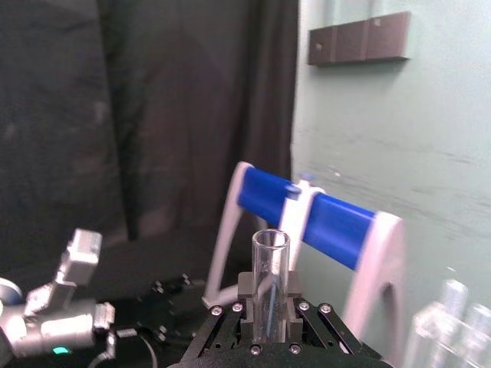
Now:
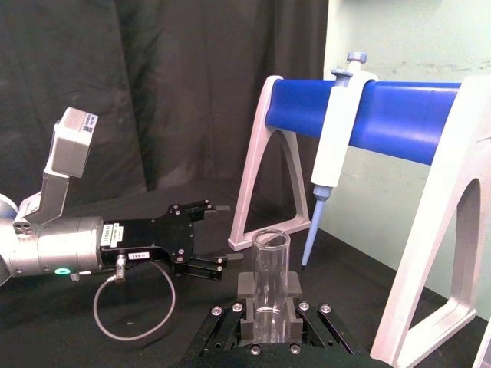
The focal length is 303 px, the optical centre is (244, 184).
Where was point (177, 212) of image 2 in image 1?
[160, 289]
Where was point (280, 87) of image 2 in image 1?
[250, 175]
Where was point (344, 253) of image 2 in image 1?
hidden
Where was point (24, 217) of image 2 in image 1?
[33, 311]
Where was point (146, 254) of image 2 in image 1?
[132, 330]
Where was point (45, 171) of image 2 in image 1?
[57, 280]
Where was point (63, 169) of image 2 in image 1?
[72, 280]
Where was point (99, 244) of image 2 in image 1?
[93, 326]
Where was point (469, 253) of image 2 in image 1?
[392, 329]
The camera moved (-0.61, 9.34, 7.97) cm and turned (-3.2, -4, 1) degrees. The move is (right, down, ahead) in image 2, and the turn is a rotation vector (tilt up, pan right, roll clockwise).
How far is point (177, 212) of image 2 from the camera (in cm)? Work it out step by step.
Match in image 1: (160, 289)
Lens distortion: small
Corrected for the turn = (160, 289) rotated by (3.2, 4, -1) degrees = (185, 270)
Parallax in y = 270 - 212 = 58 px
Pixels from centre = 270 - 184 = 86 px
Depth = (focal length * move down - pixels from centre * move ahead) / parallax = (303 * 9.34 - 86 * 7.97) / 58 = (2830.02 - 685.42) / 58 = 2144.6 / 58 = 37.0 cm
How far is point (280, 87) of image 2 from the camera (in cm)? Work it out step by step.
Match in image 1: (250, 175)
Lens distortion: small
Corrected for the turn = (250, 175) rotated by (3.2, 4, -1) degrees = (271, 158)
Parallax in y = 158 - 87 = 71 px
Pixels from centre = 158 - 184 = -26 px
Depth = (focal length * move down - pixels from centre * move ahead) / parallax = (303 * 9.34 - (-26) * 7.97) / 71 = (2830.02 - (-207.22)) / 71 = 3037.24 / 71 = 42.8 cm
